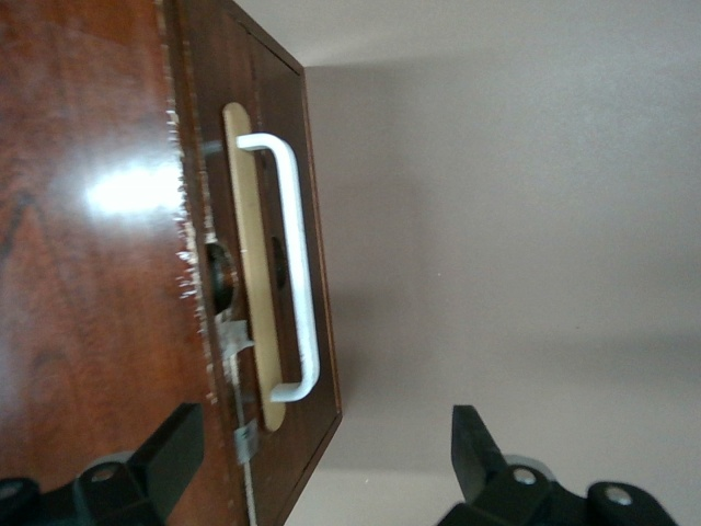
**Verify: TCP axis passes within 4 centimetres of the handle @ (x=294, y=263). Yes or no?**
no

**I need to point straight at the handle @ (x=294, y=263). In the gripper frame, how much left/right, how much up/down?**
2.5 centimetres to the left, 5.7 centimetres up

